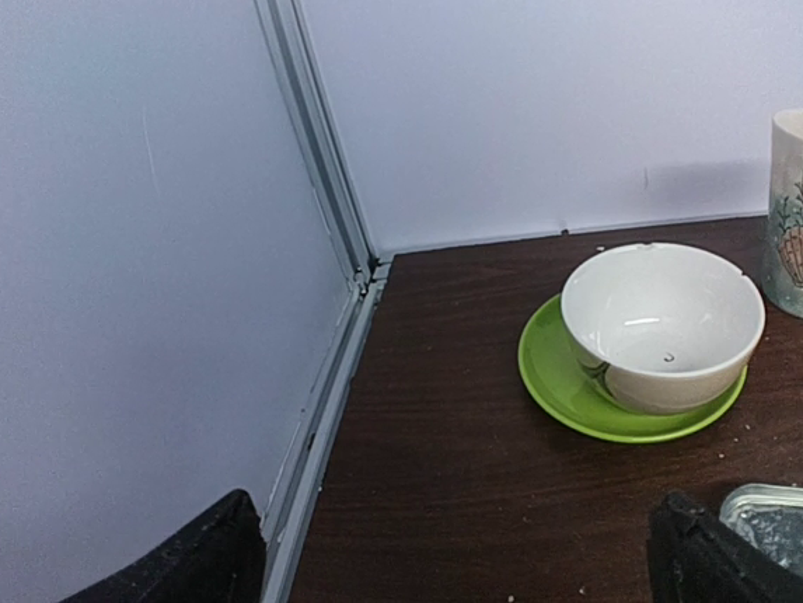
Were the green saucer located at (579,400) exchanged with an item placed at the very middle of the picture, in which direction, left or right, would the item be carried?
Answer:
Right
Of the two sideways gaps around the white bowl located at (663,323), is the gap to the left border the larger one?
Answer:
Yes
